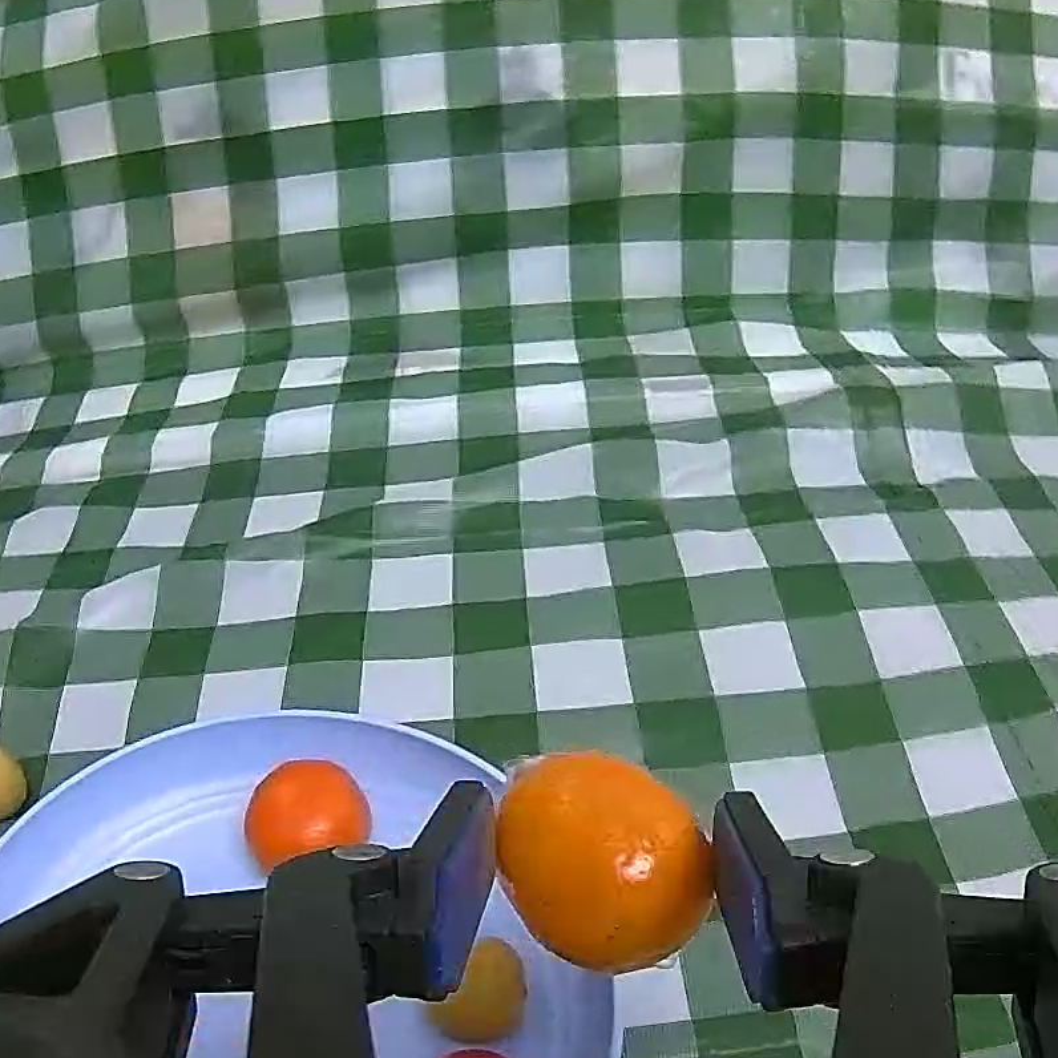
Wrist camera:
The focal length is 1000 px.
For the orange fruit located at (602,859), the width is 2.8 cm.
The 3D distance between the pale blue plate located at (166,799) and the orange fruit located at (602,859) comes to 21.6 cm.
Checking the pale blue plate located at (166,799) against the orange fruit located at (602,859), the farther from the camera turns out to be the pale blue plate.
The z-distance from the camera to the small round matte yellow fruit located at (484,1009) is 23.4 cm.
